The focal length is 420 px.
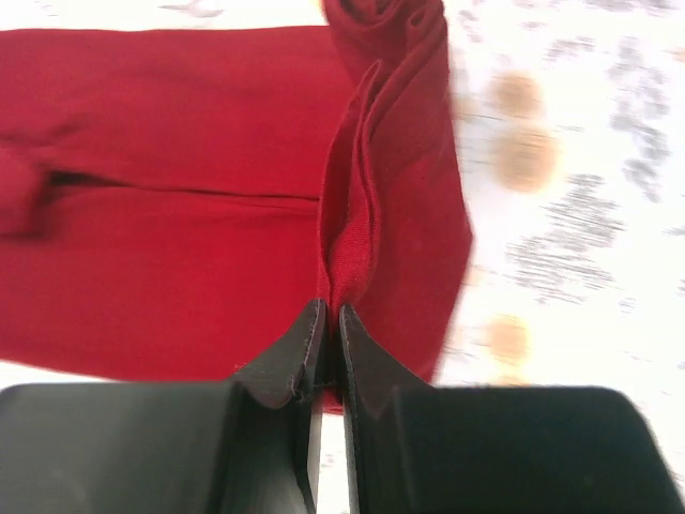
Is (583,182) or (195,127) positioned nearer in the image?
(583,182)

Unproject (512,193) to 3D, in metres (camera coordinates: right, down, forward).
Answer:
(0.105, -0.040, 0.247)

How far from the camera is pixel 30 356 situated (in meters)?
0.269

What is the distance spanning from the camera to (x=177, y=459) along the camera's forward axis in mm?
31

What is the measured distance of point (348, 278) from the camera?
147mm

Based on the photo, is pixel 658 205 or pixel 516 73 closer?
pixel 658 205

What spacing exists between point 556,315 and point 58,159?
329 mm

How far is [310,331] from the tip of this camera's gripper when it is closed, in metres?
0.037

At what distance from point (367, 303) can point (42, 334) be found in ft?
0.760

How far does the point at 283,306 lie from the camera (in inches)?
9.85

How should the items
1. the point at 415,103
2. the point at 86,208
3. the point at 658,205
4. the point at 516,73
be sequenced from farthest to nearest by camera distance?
the point at 86,208 → the point at 516,73 → the point at 658,205 → the point at 415,103

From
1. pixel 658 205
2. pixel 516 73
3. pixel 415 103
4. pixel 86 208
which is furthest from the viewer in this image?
pixel 86 208

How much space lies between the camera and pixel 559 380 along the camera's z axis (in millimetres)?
229

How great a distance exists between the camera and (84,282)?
0.272 metres

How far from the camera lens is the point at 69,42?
11.61 inches

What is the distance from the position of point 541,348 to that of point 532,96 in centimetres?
15.1

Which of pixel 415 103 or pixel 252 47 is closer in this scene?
pixel 415 103

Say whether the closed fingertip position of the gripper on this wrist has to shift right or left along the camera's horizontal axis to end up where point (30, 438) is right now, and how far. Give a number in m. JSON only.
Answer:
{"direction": "left", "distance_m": 0.021}

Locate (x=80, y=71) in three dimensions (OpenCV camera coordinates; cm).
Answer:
(-17.8, -13.3, 29.1)

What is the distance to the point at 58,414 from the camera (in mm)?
32

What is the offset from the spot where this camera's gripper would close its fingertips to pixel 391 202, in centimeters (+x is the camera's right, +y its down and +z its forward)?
(2.5, -4.2, 2.6)

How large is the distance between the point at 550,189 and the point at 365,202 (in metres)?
0.151

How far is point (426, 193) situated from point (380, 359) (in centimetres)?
10.9

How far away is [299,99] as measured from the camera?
268 millimetres

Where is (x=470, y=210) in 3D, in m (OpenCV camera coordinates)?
(0.081, -0.030, 0.249)

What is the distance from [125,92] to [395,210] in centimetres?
22.1

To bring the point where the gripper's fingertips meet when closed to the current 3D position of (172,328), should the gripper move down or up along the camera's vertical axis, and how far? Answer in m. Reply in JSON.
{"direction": "down", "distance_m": 0.024}
